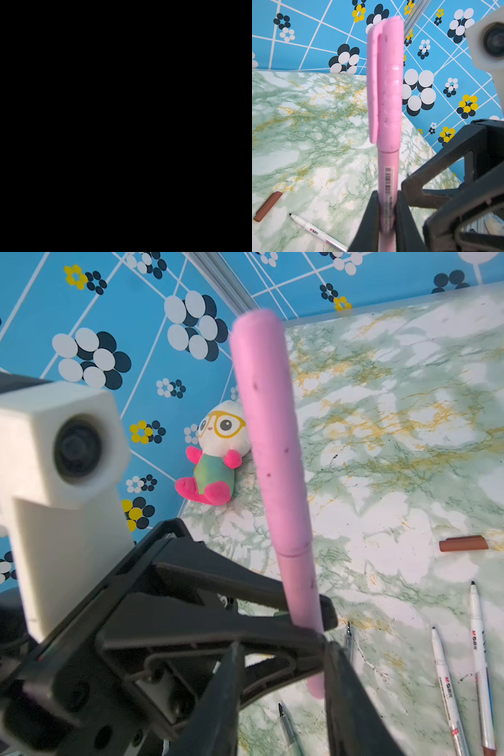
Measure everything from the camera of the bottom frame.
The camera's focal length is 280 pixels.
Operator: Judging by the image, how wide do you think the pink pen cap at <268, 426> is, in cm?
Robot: Approximately 1.2 cm.
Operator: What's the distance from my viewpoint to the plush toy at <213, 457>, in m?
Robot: Approximately 0.514 m.
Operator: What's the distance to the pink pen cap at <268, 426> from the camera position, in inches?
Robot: Approximately 2.5 in.
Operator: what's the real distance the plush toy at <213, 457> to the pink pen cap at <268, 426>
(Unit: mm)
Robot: Approximately 468 mm.
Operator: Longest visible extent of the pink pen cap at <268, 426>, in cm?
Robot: Approximately 8.9 cm.
